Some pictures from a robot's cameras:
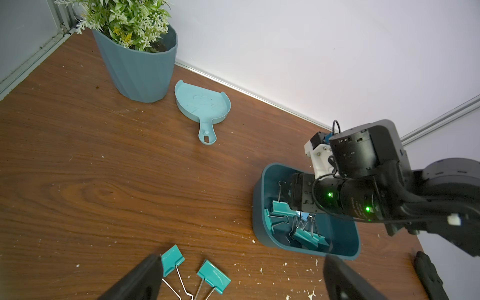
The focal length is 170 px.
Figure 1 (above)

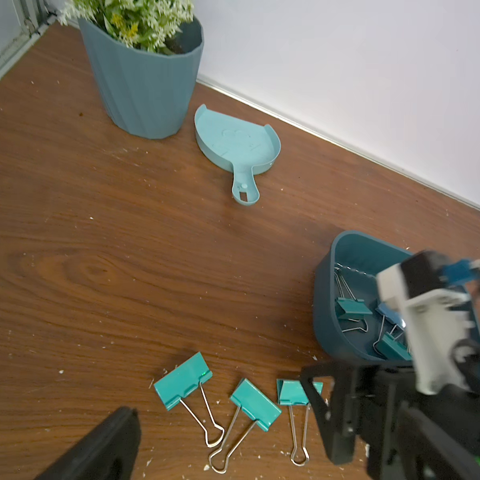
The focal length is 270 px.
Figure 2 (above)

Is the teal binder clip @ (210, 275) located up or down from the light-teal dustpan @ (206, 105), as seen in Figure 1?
Down.
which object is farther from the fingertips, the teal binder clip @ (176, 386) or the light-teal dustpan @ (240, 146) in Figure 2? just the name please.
The light-teal dustpan.
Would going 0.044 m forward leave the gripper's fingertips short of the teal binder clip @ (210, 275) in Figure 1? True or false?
True.
